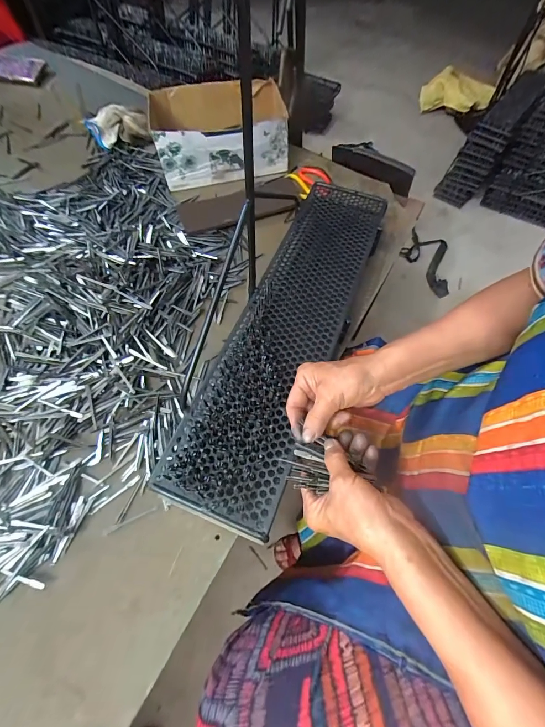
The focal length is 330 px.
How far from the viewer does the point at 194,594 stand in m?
0.374

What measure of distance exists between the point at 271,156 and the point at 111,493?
2.388ft

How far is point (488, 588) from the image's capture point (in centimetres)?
26.7

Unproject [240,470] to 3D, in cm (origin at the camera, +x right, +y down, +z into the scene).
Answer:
(-3.7, 12.2, 37.4)

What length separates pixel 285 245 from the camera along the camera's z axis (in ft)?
1.843

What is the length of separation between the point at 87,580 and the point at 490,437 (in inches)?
17.56

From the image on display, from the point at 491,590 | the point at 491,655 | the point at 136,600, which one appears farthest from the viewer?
the point at 136,600

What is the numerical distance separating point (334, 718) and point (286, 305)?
0.452 m

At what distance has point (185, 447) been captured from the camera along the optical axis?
15.17 inches

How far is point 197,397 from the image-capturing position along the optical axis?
1.371ft

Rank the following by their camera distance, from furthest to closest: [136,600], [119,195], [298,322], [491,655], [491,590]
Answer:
1. [119,195]
2. [298,322]
3. [136,600]
4. [491,590]
5. [491,655]

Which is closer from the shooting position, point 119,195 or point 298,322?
point 298,322

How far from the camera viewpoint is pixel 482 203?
59.46 inches

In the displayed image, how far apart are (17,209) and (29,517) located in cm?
64.2

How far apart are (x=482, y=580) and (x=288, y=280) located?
424 mm

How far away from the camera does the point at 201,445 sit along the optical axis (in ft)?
1.267

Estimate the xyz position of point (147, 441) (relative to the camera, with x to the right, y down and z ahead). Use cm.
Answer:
(-17.2, 10.8, 45.2)

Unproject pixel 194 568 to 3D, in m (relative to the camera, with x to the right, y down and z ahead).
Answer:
(-0.092, 0.242, 0.387)

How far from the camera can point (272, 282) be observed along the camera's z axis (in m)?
0.515

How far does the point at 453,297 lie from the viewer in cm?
131.7

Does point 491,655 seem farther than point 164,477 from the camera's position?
No

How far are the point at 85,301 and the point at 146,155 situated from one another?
1.603 ft

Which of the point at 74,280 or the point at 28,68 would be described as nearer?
the point at 74,280
